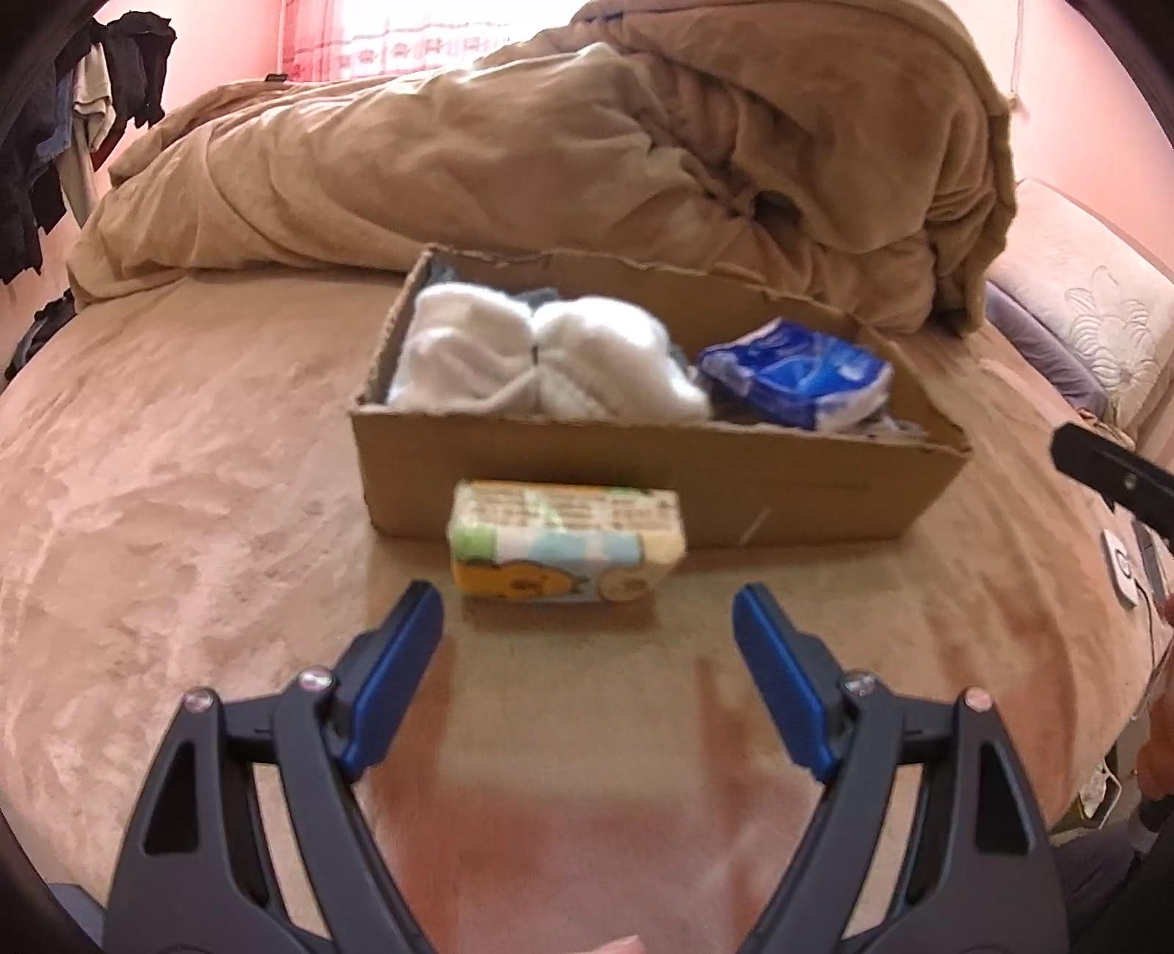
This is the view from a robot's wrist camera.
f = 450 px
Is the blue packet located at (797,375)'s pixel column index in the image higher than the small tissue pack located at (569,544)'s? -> yes
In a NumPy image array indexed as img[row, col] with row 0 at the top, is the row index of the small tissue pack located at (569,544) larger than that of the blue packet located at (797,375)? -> yes
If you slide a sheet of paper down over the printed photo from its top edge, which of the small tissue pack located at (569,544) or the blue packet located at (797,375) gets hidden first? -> the blue packet
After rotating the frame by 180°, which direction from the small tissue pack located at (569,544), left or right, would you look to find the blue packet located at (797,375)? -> left
